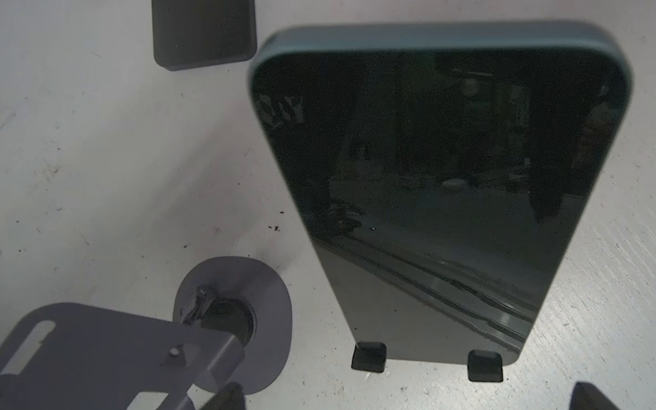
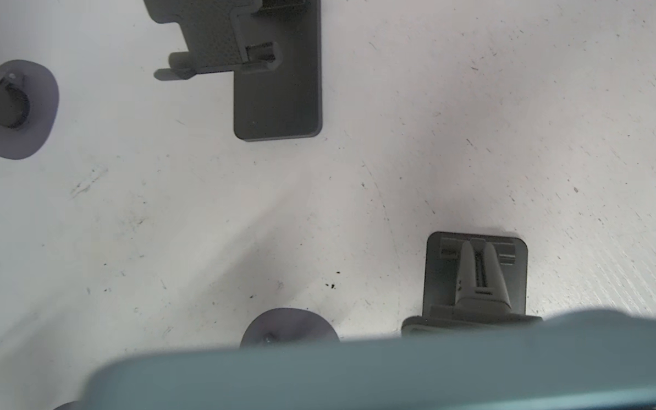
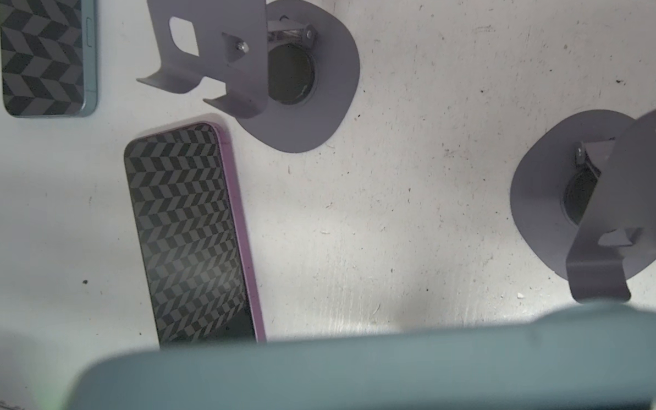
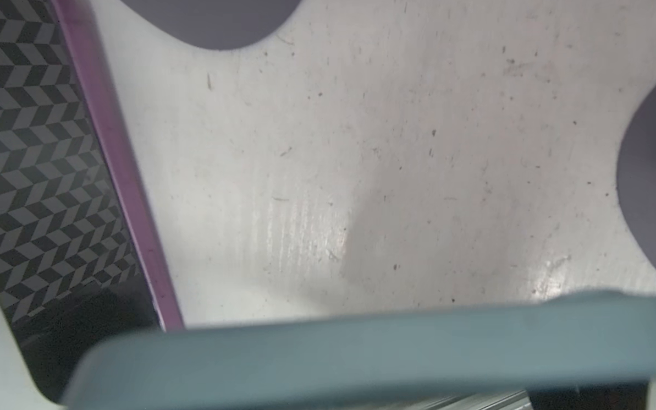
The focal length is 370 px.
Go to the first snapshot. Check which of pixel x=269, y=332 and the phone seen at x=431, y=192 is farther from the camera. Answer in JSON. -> {"estimate": "pixel x=269, y=332"}
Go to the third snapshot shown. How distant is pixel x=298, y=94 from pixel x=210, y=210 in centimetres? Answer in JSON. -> {"estimate_cm": 8.9}
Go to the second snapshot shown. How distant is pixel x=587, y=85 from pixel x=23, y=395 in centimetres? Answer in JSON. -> {"estimate_cm": 51.6}
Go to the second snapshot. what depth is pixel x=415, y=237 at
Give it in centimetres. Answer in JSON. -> {"estimate_cm": 27.2}
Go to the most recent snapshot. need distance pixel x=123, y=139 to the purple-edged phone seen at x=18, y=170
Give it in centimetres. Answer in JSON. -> {"estimate_cm": 4.0}
